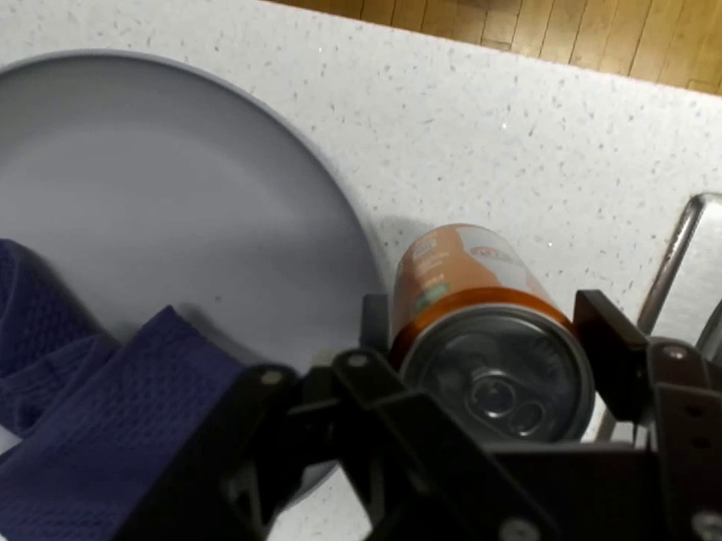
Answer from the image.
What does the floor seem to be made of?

Wood

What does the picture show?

A black gripper is around an orange can on a speckled white countertop, beside a gray plate with a dark blue cloth on it.

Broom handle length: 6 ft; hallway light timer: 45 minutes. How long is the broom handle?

6 ft

Estimate how far from the lens the white speckled countertop at (468, 128) is. Tell me briefly.

10.3 inches.

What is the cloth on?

The cloth is on the gray plate.

